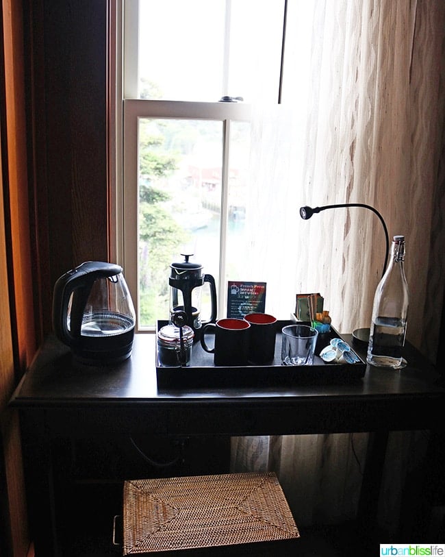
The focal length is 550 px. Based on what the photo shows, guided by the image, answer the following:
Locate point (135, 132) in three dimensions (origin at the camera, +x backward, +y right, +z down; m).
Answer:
(-1.73, -0.27, -0.46)

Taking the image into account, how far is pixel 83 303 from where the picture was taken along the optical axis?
53.0 inches

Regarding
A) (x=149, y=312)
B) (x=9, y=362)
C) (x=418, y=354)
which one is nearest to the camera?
(x=9, y=362)

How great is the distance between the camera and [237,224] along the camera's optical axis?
1839mm

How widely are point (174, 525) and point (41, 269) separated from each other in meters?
0.80

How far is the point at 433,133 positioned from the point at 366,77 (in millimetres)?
266

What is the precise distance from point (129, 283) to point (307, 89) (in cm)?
83

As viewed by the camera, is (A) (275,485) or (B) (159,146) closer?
(A) (275,485)

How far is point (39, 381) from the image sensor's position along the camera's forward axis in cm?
130

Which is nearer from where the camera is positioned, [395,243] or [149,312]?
[395,243]

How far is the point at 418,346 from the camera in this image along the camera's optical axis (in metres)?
1.78

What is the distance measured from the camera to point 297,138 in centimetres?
166

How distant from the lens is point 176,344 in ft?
4.46

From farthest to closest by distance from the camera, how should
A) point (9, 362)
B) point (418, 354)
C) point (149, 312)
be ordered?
1. point (149, 312)
2. point (418, 354)
3. point (9, 362)

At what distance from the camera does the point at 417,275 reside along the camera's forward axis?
1.72 metres

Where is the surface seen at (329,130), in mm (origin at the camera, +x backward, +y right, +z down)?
(-1635, 319, -441)

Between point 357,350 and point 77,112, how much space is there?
104cm

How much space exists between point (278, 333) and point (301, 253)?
0.27 meters

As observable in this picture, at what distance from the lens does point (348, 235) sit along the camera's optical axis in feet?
5.55

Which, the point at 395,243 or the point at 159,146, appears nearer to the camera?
the point at 395,243

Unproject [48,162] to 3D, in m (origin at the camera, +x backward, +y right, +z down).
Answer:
(-1.56, -0.49, -0.33)

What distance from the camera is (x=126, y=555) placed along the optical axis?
4.21 ft

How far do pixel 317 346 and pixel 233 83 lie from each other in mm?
885
